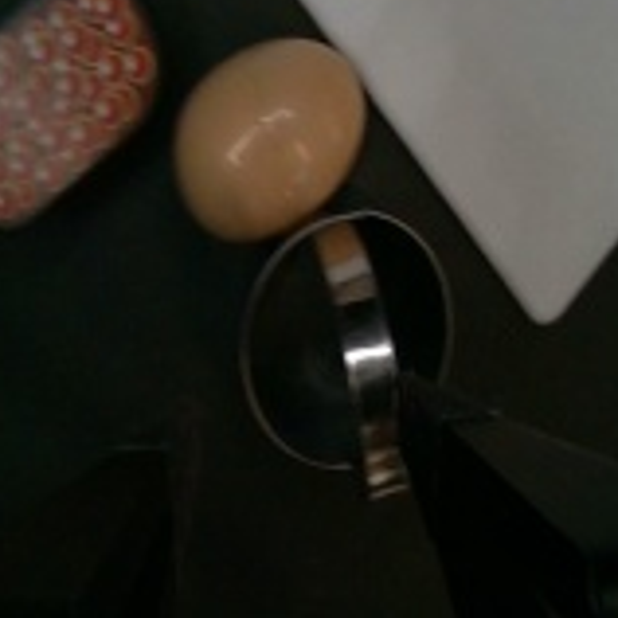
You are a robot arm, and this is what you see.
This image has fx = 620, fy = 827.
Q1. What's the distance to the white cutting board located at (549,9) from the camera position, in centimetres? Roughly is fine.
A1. about 20cm

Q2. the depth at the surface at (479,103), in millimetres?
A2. about 205mm

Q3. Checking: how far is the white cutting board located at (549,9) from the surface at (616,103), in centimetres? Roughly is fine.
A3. about 3cm

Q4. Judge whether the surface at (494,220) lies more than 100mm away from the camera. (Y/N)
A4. Y

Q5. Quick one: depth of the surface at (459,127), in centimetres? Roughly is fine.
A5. about 21cm

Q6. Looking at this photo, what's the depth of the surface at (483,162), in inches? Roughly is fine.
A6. about 8in

